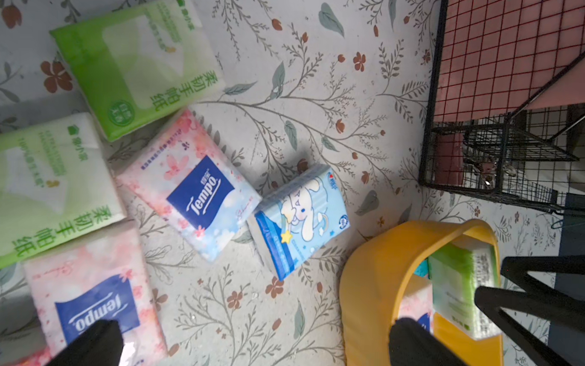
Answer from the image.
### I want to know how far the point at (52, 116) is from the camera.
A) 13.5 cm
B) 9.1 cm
A

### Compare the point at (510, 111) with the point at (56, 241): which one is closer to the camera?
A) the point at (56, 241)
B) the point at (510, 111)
A

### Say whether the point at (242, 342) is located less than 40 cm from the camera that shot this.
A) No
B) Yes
B

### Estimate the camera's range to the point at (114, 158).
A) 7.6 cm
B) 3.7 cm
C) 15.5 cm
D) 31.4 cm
C

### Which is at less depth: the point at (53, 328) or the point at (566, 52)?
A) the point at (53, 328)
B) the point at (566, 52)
A

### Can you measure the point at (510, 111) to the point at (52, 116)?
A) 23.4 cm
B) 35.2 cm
B

